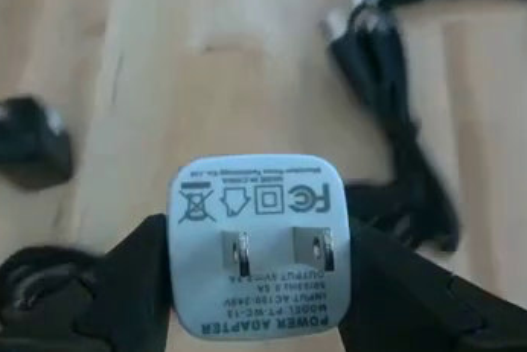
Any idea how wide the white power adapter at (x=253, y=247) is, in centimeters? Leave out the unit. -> 3.2
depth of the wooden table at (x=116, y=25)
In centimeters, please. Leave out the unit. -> 27.9
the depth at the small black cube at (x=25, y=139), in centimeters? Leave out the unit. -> 21.5
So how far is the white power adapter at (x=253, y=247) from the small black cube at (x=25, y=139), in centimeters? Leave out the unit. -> 15.8
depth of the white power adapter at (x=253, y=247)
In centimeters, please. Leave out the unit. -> 8.6
